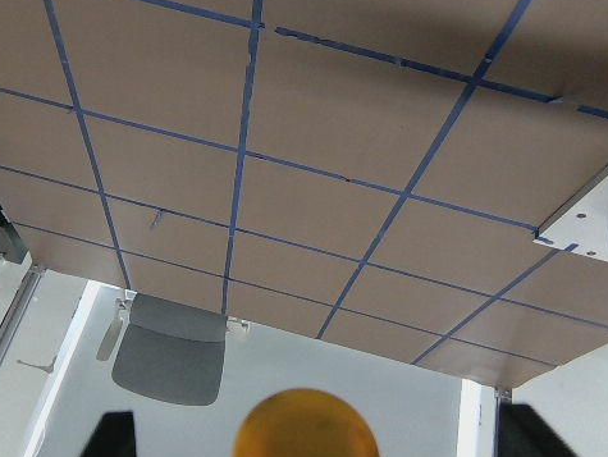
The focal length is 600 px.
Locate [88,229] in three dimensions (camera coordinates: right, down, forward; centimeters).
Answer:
(-43.7, 0.3, 118.8)

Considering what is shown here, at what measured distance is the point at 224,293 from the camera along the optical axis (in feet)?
4.436

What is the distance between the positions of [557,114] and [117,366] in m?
2.051

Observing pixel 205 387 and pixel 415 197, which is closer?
pixel 415 197

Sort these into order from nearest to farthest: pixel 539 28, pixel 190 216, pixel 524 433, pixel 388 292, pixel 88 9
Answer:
1. pixel 524 433
2. pixel 539 28
3. pixel 88 9
4. pixel 190 216
5. pixel 388 292

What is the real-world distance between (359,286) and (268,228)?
24.2 centimetres

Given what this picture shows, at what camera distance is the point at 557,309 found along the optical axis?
107.4 centimetres

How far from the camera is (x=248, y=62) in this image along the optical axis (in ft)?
2.221

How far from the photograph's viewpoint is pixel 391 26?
595 millimetres

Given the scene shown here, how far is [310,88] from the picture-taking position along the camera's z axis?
697 millimetres

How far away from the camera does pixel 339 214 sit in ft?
3.079

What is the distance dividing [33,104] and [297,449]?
824 millimetres

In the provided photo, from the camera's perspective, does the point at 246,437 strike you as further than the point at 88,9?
No

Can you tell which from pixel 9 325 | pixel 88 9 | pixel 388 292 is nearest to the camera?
pixel 88 9

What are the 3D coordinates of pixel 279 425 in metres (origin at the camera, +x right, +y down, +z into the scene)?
(-0.006, 0.051, 0.155)

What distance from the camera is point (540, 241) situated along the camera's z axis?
87.1cm

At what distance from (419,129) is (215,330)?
5.998 ft

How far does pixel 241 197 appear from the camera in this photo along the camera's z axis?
0.954 metres

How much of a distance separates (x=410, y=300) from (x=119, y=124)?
25.29 inches

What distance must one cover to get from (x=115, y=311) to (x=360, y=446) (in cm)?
246.9

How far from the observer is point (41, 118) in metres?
0.863

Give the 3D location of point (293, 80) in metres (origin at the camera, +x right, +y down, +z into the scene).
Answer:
(-0.012, -0.173, 0.689)
